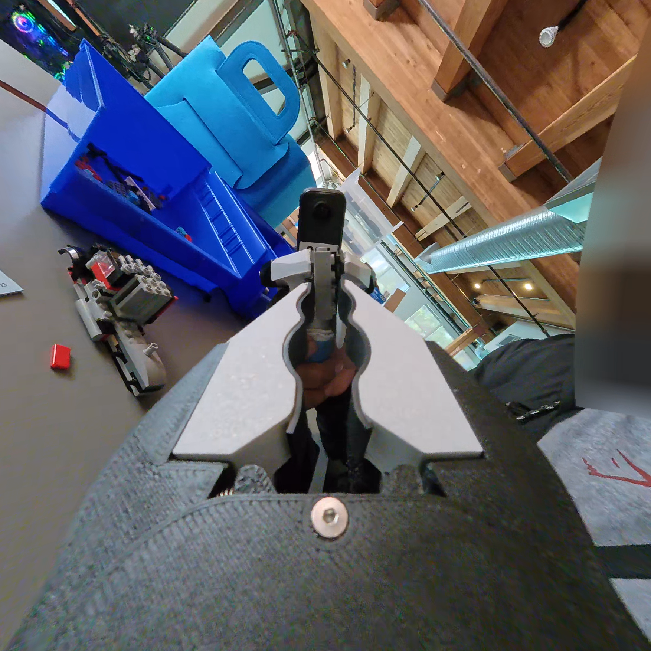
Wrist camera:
lens-to-spot at pixel (535, 55) distance (m) ... 2.5
the spot at pixel (516, 81) depth (m) ... 2.8
depth to the spot at pixel (143, 136) (m) ... 0.5
3D distance between the spot at pixel (190, 5) and the spot at pixel (274, 464) (m) ... 5.4
real distance the spot at pixel (516, 81) to the spot at pixel (10, 263) (m) ... 4.0
measured depth of the spot at pixel (380, 240) (m) ... 1.9
